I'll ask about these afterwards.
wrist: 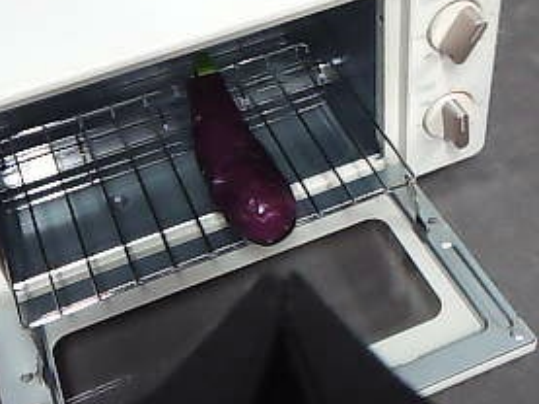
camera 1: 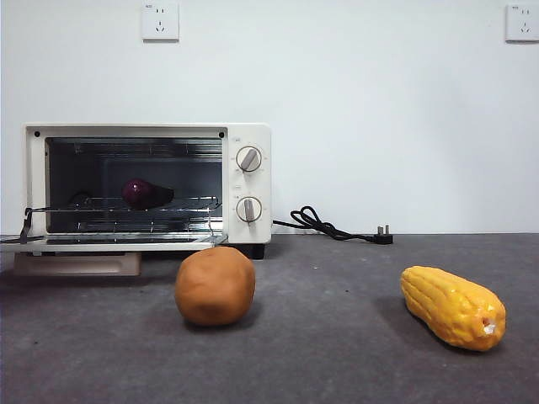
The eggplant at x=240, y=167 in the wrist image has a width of 1.6 inches.
